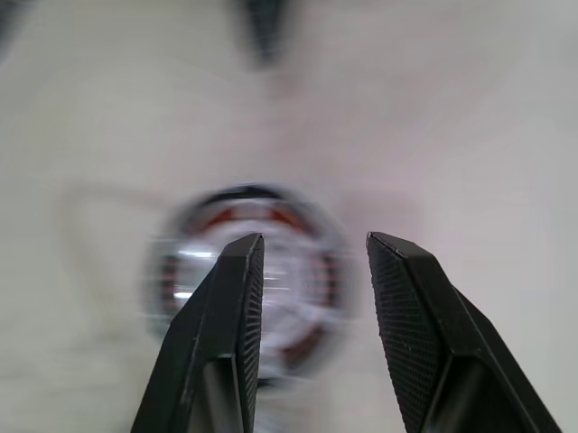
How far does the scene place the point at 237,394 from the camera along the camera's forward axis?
0.208 ft

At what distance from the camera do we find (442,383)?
60mm

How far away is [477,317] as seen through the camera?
0.065 meters

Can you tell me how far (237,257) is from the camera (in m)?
0.078

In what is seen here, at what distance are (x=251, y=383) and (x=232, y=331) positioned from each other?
15mm

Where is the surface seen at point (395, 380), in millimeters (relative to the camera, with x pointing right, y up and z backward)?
(24, -37, -79)

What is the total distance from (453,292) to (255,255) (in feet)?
0.143

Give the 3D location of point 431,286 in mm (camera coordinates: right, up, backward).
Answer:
(28, -13, -68)

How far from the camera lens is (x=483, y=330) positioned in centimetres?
6.3

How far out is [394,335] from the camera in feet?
0.260

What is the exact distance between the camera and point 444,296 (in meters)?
0.067

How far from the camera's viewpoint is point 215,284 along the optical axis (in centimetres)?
7.1

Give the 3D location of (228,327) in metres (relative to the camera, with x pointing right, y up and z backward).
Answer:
(-0.010, -0.020, -0.063)

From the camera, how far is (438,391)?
0.202 feet

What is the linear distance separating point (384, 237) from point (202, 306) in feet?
0.172
